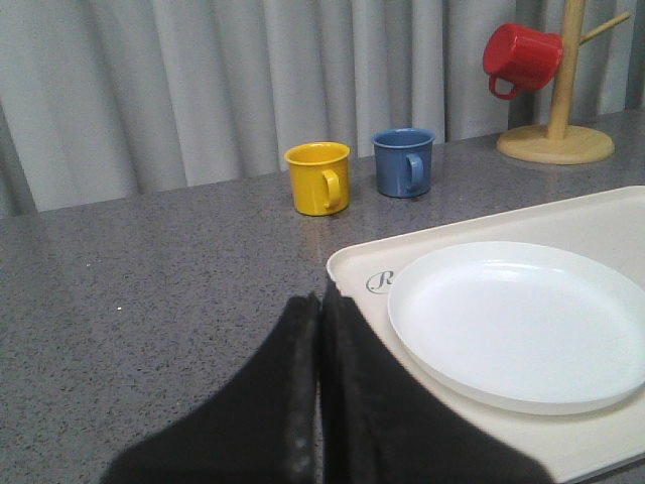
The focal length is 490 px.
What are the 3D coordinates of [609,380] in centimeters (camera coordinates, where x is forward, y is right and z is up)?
(31.0, 17.8, -10.0)

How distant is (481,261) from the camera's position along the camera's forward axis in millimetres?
440

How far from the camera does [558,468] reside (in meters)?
0.264

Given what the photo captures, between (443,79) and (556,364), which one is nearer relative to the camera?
(556,364)

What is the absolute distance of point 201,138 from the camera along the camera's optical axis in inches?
27.06

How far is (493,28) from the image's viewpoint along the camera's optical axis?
2.454ft

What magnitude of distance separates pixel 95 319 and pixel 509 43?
0.572 meters

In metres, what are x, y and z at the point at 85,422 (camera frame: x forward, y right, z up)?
(0.323, -0.155, -0.132)

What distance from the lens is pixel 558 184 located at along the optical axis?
1.982 feet

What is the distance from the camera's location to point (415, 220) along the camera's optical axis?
552mm

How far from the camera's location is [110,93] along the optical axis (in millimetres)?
637

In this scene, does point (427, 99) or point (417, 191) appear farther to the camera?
point (427, 99)

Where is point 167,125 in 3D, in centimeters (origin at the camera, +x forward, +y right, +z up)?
(67.6, -21.2, 12.8)

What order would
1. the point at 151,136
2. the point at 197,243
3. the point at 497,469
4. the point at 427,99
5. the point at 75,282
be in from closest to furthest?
the point at 497,469
the point at 75,282
the point at 197,243
the point at 151,136
the point at 427,99

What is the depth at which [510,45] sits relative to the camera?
632 millimetres

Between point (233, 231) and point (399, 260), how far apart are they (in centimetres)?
20.1

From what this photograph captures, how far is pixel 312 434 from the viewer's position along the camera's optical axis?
2.72 inches

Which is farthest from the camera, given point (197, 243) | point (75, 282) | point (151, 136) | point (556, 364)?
point (151, 136)

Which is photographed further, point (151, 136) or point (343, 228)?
point (151, 136)

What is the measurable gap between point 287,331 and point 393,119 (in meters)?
0.706

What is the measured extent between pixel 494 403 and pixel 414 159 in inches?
13.09

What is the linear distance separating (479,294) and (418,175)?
207 millimetres

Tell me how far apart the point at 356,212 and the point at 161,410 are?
0.324 meters
